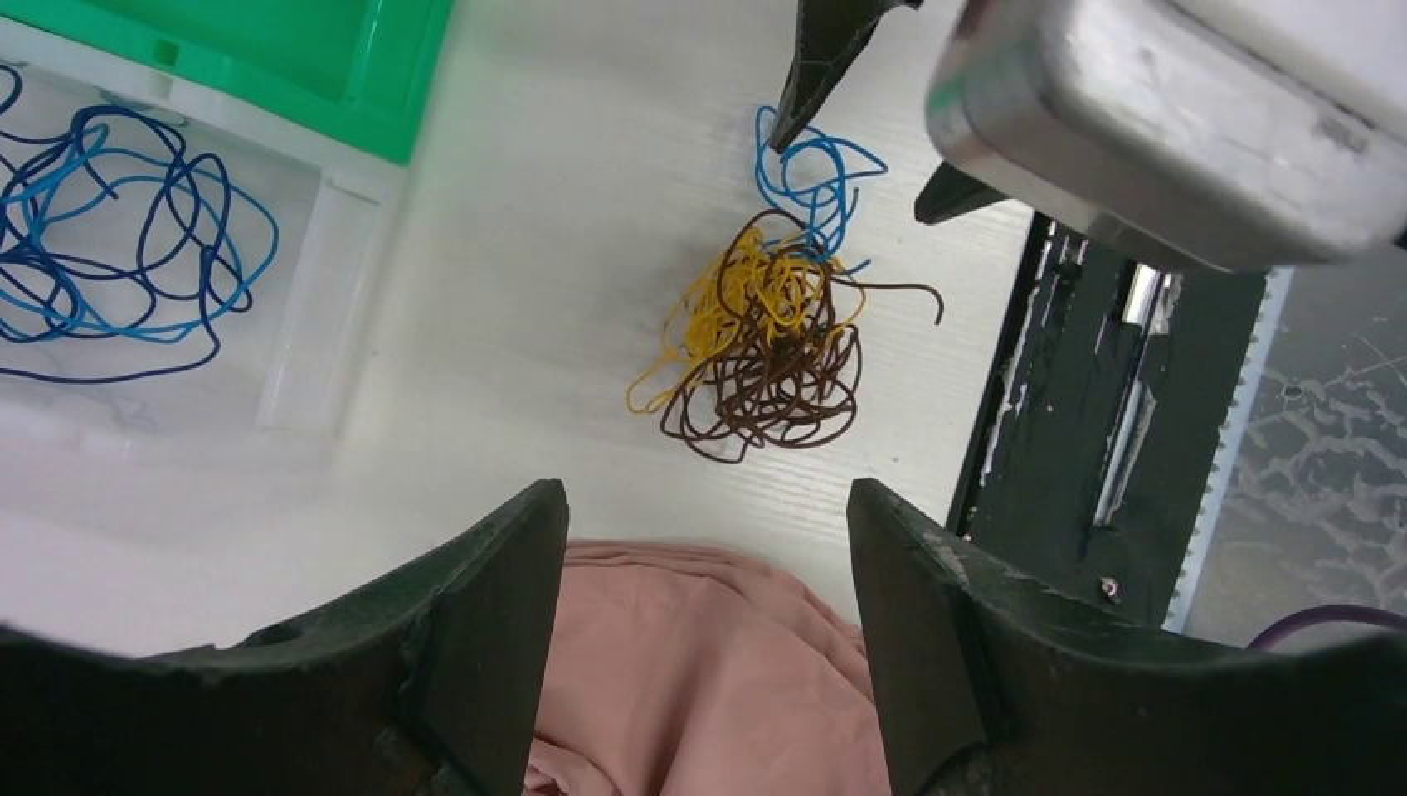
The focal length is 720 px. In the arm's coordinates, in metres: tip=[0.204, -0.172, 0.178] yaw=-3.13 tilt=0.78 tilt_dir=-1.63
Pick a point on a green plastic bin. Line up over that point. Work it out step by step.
Green plastic bin: pixel (324, 62)
Where the gripper would land: (681, 403)
Error right in the image ≈ -0.141 m
Error up in the image ≈ 0.140 m
Image right, in the arm's axes = (cos(yaw), sin(yaw)) = (cos(-3.13), sin(-3.13)) = (-1.000, -0.012)
Image up, in the arm's axes = (-sin(yaw), cos(yaw)) = (0.012, -1.000)
Move = error right · image right + error up · image up = -0.141 · (-1.000, -0.012) + 0.140 · (0.012, -1.000) = (0.143, -0.138) m
Target = tip + move = (0.204, -0.172) + (0.143, -0.138) = (0.347, -0.310) m
Distance to move = √(0.143² + (-0.138)²) = 0.199 m
Lined up to begin with (within 0.02 m)? 0.199 ≥ 0.02, so no
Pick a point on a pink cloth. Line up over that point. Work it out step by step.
Pink cloth: pixel (705, 687)
Where the gripper would land: (681, 403)
Error right in the image ≈ 0.009 m
Error up in the image ≈ -0.120 m
Image right, in the arm's axes = (cos(yaw), sin(yaw)) = (cos(-3.13), sin(-3.13)) = (-1.000, -0.012)
Image up, in the arm's axes = (-sin(yaw), cos(yaw)) = (0.012, -1.000)
Move = error right · image right + error up · image up = 0.009 · (-1.000, -0.012) + (-0.120) · (0.012, -1.000) = (-0.010, 0.120) m
Target = tip + move = (0.204, -0.172) + (-0.010, 0.120) = (0.194, -0.052) m
Distance to move = √((-0.010)² + 0.120²) = 0.120 m
Lined up to begin with (within 0.02 m)? 0.120 ≥ 0.02, so no
